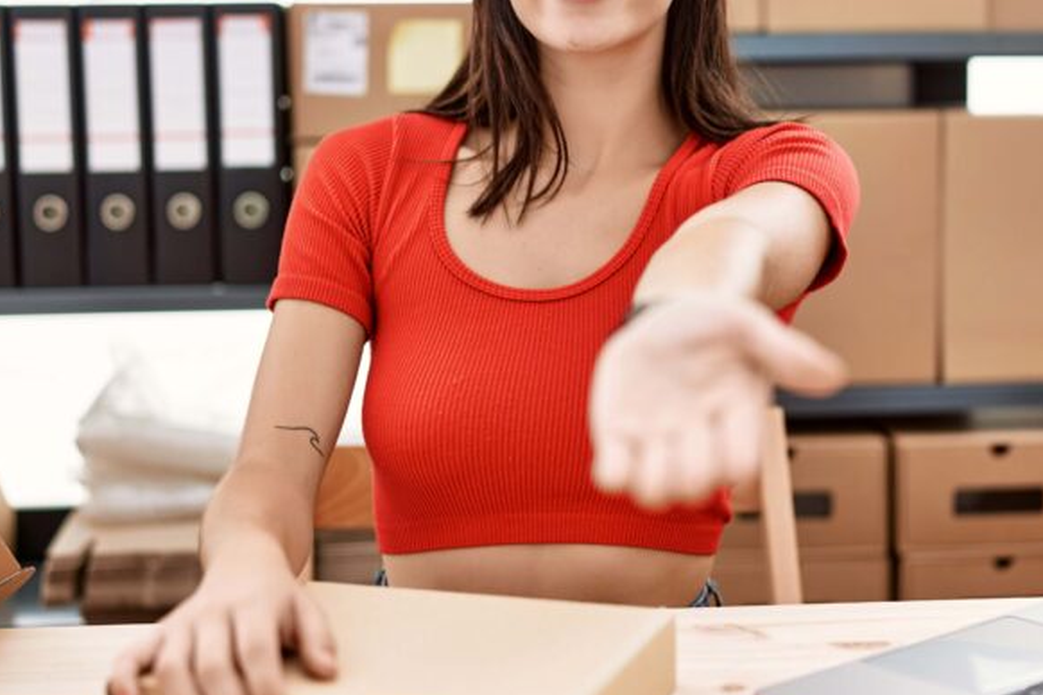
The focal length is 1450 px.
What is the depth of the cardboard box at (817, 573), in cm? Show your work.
Endpoints: (714, 575), (891, 575)
True size: about 23.9 cm
Apparent size = 891 - 714 = 177 px
Depth = focal length * true size / apparent size = 1450 * 23.9 / 177 = 195.8 cm
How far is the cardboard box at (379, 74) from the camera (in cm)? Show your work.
Endpoints: (288, 58), (463, 58)
True size: about 22.3 cm
Apparent size = 463 - 288 = 175 px
Depth = focal length * true size / apparent size = 1450 * 22.3 / 175 = 184.8 cm
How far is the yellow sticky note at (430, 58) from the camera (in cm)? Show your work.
Endpoints: (426, 17), (426, 99)
True size: about 10.5 cm
Apparent size = 99 - 17 = 82 px
Depth = focal length * true size / apparent size = 1450 * 10.5 / 82 = 185.7 cm
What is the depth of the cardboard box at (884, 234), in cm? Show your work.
Endpoints: (867, 112), (864, 384)
True size: about 36.6 cm
Apparent size = sqrt((867 - 864)^2 + (384 - 112)^2) = 272 px
Depth = focal length * true size / apparent size = 1450 * 36.6 / 272 = 195.1 cm
